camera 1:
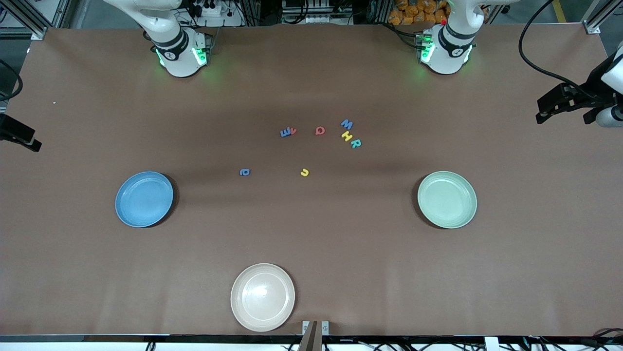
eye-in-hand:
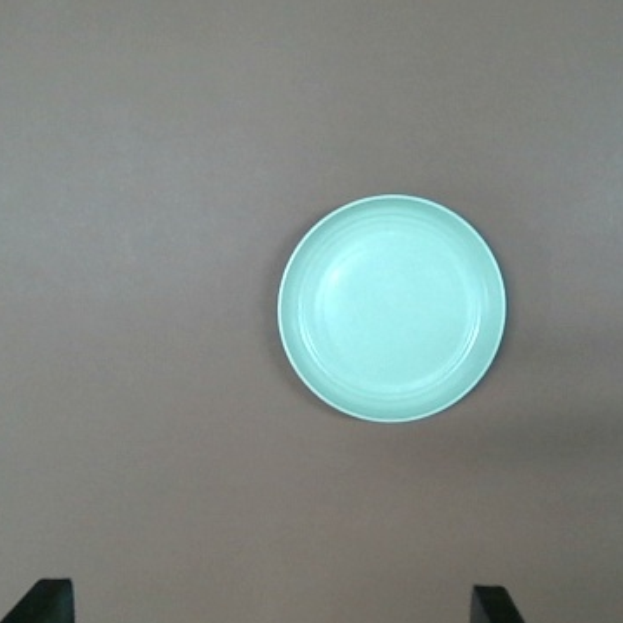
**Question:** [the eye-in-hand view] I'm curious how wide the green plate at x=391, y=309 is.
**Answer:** Best guess: 20.0 cm.

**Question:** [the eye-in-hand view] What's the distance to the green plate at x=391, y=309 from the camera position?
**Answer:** Estimated at 60.9 cm.

